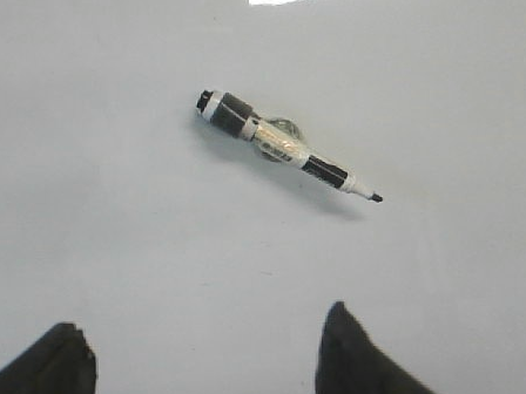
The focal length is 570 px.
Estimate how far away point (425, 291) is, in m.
0.431
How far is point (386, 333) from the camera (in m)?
0.443
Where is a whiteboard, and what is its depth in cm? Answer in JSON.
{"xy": [33, 171], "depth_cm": 40.5}
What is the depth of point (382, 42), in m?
0.375
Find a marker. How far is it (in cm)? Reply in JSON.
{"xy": [221, 109], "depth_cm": 36.6}
